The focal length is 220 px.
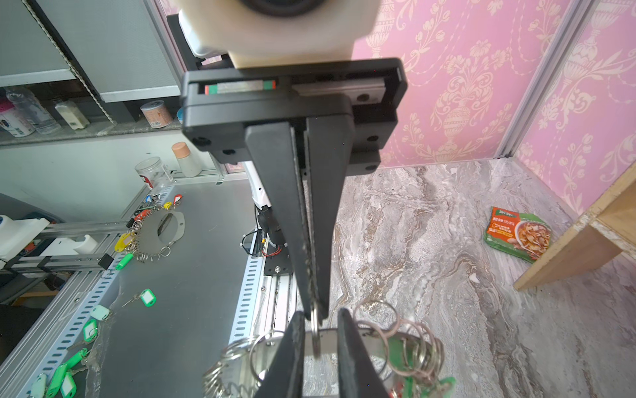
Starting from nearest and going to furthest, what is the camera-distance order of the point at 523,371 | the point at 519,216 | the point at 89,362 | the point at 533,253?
the point at 523,371
the point at 89,362
the point at 533,253
the point at 519,216

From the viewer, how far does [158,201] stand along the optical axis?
0.748m

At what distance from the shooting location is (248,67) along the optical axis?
10.2 cm

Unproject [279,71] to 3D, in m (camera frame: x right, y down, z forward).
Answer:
(-0.018, -0.052, 0.102)

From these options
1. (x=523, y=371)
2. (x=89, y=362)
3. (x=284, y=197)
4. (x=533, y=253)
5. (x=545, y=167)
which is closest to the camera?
(x=284, y=197)

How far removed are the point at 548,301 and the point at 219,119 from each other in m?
0.645

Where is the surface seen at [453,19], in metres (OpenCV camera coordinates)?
(0.339, -0.412, 0.564)

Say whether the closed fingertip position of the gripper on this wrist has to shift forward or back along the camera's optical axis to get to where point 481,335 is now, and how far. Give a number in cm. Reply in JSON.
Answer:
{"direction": "forward", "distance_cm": 31.7}

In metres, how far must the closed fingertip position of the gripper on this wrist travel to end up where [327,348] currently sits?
0.012

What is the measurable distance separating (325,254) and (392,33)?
66.5 centimetres

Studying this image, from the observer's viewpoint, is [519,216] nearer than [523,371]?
No

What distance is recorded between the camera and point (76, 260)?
0.590 m

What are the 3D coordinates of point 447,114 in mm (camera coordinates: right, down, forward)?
(412, -240, 724)

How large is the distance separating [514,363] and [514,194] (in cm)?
43.7

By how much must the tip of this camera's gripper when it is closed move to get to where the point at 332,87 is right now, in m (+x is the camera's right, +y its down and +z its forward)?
(0.007, -0.096, 0.008)

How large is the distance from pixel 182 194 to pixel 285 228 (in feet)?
2.696

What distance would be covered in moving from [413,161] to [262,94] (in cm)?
83.4

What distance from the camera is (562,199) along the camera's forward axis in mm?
622

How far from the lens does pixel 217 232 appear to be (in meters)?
0.640

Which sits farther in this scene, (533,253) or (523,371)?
(533,253)

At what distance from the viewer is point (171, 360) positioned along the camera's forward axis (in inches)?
16.86

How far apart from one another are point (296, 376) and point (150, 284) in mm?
645

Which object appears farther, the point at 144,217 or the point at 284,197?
the point at 144,217

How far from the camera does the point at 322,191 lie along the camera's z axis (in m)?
0.094

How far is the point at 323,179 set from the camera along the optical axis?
0.094 metres

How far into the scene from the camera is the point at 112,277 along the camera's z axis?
1.856 feet

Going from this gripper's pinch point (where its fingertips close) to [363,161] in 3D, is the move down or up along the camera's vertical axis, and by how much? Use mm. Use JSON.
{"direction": "up", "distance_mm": 69}
